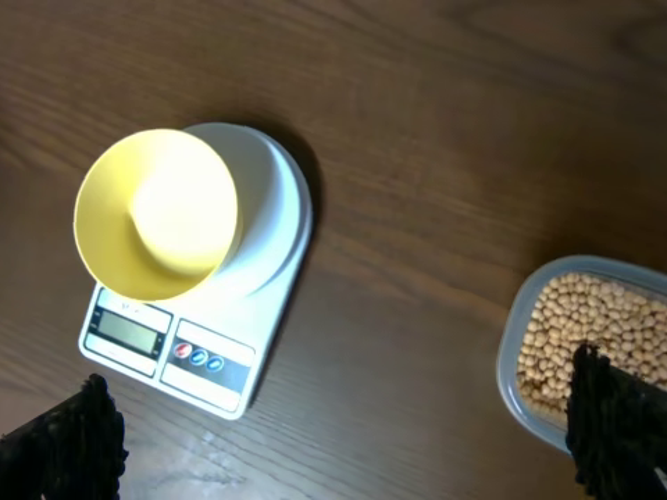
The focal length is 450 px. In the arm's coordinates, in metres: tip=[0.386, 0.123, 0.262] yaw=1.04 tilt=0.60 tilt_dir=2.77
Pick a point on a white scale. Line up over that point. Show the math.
White scale: at (238, 364)
Spot straight below the gripper: (366, 348)
Error right in the image ≈ -0.098 m
Error up in the image ≈ -0.012 m
Image right, in the arm's axes = (cos(yaw), sin(yaw)) = (cos(1.04), sin(1.04)) = (0.506, 0.862)
Image up, in the arm's axes = (-sin(yaw), cos(yaw)) = (-0.862, 0.506)
Move = error right × image right + error up × image up = -0.098 × (0.506, 0.862) + (-0.012) × (-0.862, 0.506) = (-0.039, -0.091) m
Goal = tip + move = (0.386, 0.123) + (-0.039, -0.091) = (0.347, 0.032) m
Distance to move = √((-0.039)² + (-0.091)²) = 0.099 m
Lined up to begin with (within 0.02 m)? 0.099 ≥ 0.02, so no
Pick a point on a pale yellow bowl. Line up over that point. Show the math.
Pale yellow bowl: at (156, 213)
Spot straight below the gripper: (366, 348)
Error right in the image ≈ -0.160 m
Error up in the image ≈ 0.102 m
Image right, in the arm's axes = (cos(yaw), sin(yaw)) = (cos(1.04), sin(1.04)) = (0.506, 0.862)
Image up, in the arm's axes = (-sin(yaw), cos(yaw)) = (-0.862, 0.506)
Move = error right × image right + error up × image up = -0.160 × (0.506, 0.862) + 0.102 × (-0.862, 0.506) = (-0.169, -0.086) m
Goal = tip + move = (0.386, 0.123) + (-0.169, -0.086) = (0.217, 0.037) m
Distance to move = √((-0.169)² + (-0.086)²) = 0.190 m
Lined up to begin with (within 0.02 m)? 0.190 ≥ 0.02, so no
